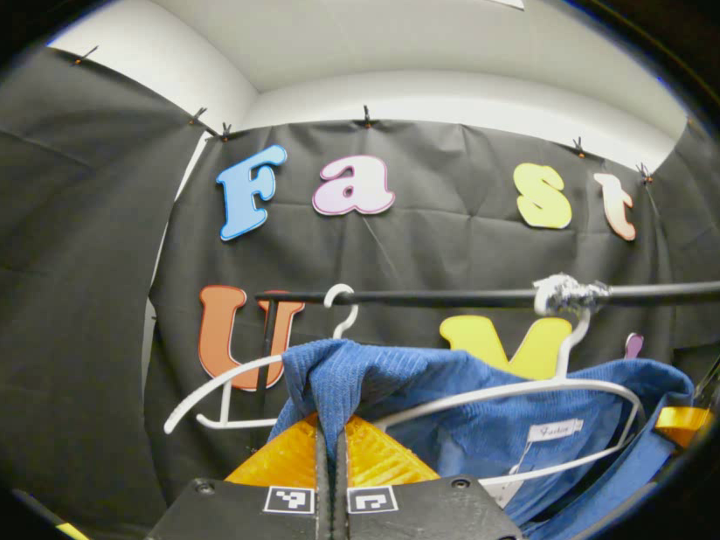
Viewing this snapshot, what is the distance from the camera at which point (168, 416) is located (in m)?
0.55

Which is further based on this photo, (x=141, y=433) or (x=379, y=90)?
(x=379, y=90)

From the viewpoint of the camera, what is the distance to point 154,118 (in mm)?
584

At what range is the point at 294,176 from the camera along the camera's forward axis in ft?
2.46

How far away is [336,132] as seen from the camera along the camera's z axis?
80.5 cm

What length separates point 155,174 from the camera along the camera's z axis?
0.62 meters

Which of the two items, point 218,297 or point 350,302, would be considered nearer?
point 350,302

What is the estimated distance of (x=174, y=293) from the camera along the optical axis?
2.111 feet

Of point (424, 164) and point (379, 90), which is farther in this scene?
point (379, 90)

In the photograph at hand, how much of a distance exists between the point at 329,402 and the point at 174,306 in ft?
2.37

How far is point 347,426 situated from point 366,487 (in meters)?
0.05

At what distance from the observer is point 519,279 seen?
1.891 ft

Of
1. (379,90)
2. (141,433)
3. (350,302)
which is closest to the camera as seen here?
(350,302)

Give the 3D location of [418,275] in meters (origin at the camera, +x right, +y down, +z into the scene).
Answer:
(0.131, 0.013, 0.618)

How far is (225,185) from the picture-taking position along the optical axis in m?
0.76

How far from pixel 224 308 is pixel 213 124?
33.85 inches

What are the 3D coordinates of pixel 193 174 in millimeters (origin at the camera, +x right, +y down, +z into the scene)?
(-538, -377, 761)

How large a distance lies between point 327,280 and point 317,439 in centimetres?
55.6

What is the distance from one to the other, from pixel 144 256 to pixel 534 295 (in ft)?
2.73

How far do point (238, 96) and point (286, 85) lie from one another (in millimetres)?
370

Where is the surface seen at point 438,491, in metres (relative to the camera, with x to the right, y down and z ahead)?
(0.026, 0.071, 0.054)

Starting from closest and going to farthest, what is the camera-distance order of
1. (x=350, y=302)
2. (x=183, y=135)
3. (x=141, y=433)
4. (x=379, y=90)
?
(x=350, y=302), (x=141, y=433), (x=183, y=135), (x=379, y=90)

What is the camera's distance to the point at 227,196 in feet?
2.43
